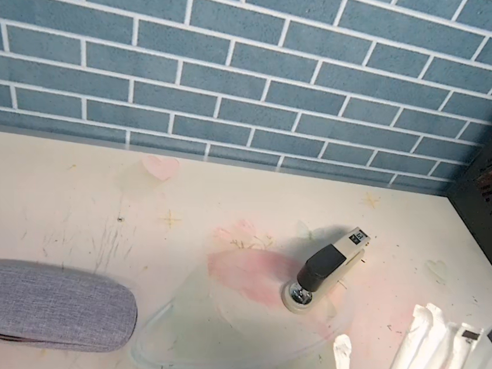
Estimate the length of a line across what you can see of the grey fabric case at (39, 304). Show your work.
Actual span: about 7.1 cm
Edge pixels: (33, 345), (46, 264)
Span in the image = sqrt((46 - 33)^2 + (345 - 264)^2) = 82 px
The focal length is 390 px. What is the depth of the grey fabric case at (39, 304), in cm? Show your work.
Distance from the camera = focal length * actual span / span in the image = 390 * 7.1 / 82 = 33.8 cm
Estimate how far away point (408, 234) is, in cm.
59.5
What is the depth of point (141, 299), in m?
0.41
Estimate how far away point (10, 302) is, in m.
0.34
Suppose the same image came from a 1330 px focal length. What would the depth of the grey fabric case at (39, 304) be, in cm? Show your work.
Distance from the camera = focal length * actual span / span in the image = 1330 * 7.1 / 82 = 115.2 cm
